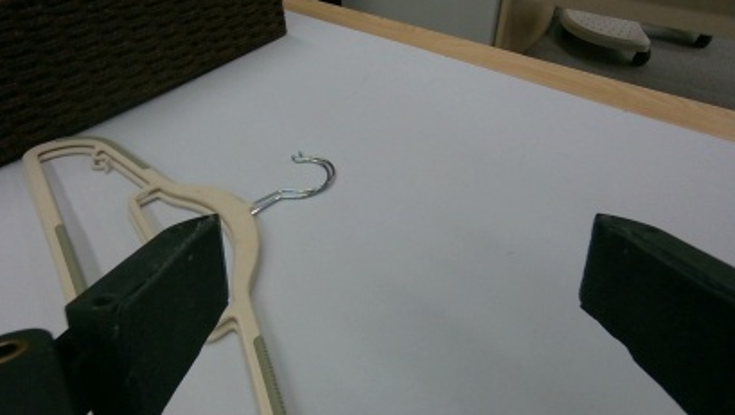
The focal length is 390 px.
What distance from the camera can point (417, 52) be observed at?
47.8 cm

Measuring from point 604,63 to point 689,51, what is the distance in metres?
0.383

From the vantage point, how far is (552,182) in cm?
31.1

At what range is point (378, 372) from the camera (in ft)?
0.707

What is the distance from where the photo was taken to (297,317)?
24.2 cm

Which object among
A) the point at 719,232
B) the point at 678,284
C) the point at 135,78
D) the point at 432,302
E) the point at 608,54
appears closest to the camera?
the point at 678,284

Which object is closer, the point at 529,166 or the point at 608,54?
the point at 529,166

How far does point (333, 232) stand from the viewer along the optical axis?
0.288 metres

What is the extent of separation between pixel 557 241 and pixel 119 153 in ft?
1.242

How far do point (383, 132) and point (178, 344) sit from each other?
316mm

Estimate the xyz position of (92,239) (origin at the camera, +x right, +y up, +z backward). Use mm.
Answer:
(-208, -25, -294)

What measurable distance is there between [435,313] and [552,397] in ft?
0.243

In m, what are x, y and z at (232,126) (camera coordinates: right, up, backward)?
(-0.134, 0.080, -0.387)

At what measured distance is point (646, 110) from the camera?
0.401 metres

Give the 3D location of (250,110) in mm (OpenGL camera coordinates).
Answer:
(-122, 101, -406)

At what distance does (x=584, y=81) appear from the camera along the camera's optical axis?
0.447 m

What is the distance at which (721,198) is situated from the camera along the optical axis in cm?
28.9

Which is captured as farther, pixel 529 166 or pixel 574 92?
pixel 574 92

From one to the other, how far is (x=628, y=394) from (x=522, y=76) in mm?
368

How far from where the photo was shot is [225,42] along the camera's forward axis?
1.528 feet

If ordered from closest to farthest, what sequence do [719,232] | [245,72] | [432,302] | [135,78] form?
[432,302] → [719,232] → [135,78] → [245,72]

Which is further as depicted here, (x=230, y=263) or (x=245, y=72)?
(x=245, y=72)

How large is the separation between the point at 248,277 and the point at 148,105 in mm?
282
